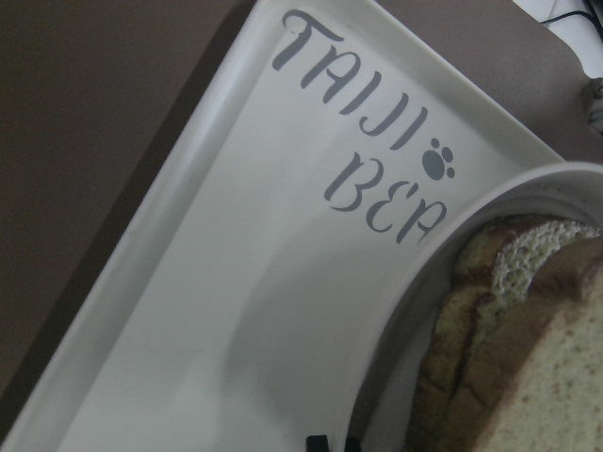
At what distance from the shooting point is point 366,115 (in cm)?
19.9

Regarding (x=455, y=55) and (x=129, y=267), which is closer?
(x=129, y=267)

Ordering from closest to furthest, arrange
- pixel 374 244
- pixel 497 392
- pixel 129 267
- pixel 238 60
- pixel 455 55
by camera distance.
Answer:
pixel 497 392 < pixel 129 267 < pixel 238 60 < pixel 374 244 < pixel 455 55

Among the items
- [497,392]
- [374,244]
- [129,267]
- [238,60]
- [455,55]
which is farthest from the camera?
[455,55]

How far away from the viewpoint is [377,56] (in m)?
0.204

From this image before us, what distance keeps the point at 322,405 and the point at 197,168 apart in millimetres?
108

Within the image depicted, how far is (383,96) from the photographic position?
204 millimetres

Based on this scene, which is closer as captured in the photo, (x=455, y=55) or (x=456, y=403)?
(x=456, y=403)

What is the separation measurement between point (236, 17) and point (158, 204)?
0.083 m

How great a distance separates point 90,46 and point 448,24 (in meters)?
0.169

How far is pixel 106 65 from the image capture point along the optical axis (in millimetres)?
156

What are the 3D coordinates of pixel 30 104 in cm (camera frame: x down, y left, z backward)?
(-4.2, 9.1, -14.6)

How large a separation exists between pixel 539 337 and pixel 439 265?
0.050 metres

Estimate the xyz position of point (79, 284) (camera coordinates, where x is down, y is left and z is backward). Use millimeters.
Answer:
(19, 75, -148)

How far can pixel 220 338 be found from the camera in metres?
0.166

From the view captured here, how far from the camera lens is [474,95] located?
21.9 centimetres

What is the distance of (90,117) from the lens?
0.501ft

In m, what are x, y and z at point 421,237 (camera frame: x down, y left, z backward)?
(0.004, -0.056, -0.207)

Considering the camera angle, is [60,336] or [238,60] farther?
[238,60]

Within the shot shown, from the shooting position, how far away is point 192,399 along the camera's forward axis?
16.0 cm

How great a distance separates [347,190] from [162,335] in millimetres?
96

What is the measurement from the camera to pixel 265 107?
0.179 metres

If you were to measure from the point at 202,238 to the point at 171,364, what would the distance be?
0.047 metres
